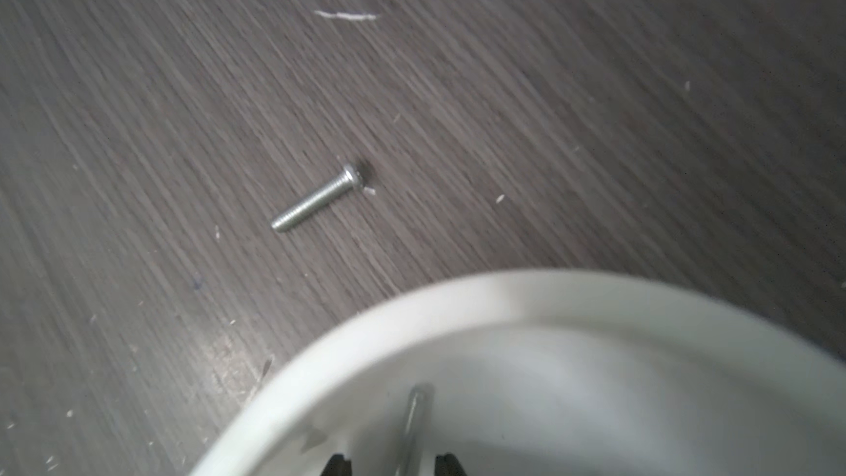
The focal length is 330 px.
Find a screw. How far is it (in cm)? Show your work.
Location: (349, 179)
Edge pixels: (271, 224), (357, 172)
Span in the image = sqrt((357 - 271)**2 + (224 - 172)**2) = 100 px
True span ~ 3.3 cm
Depth = focal length * true span / span in the image = 330 * 3.3 / 100 = 10.9 cm
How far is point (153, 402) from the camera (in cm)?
11.1
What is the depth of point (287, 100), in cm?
11.6
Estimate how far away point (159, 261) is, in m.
0.12
